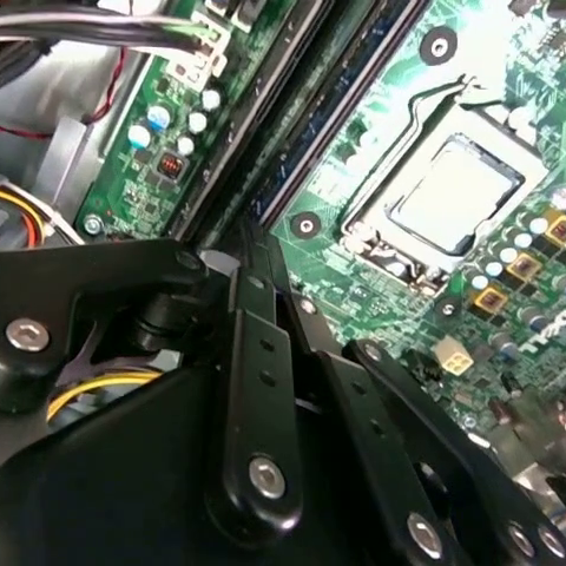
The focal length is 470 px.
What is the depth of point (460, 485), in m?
0.092
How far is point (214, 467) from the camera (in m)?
0.066
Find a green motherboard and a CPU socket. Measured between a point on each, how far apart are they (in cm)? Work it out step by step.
Green motherboard: at (436, 230), depth ~ 17.8 cm
CPU socket: at (458, 171), depth ~ 16.7 cm
Offset in the image plane ~ 2.0 cm
Depth offset = 17.8 - 16.7 = 1.1 cm
Straight-line distance = sqrt(offset in the image plane**2 + depth offset**2) = sqrt(2.0**2 + 1.1**2) = 2.3 cm
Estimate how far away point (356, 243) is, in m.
0.187
